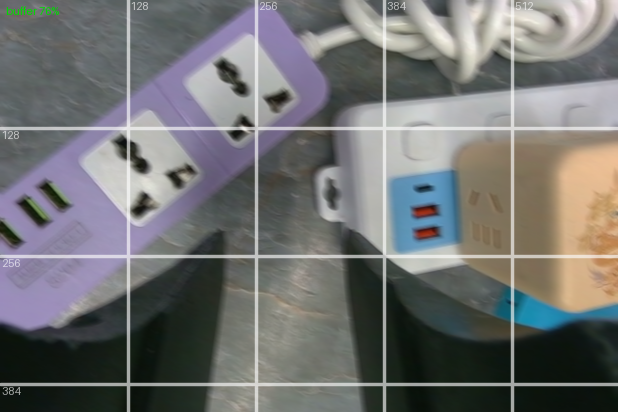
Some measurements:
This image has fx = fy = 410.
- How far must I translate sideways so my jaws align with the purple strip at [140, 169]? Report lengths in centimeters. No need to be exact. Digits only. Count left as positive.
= 6
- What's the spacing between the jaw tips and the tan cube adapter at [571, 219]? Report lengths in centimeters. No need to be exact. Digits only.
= 9
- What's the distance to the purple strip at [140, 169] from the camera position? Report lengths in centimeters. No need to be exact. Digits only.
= 16
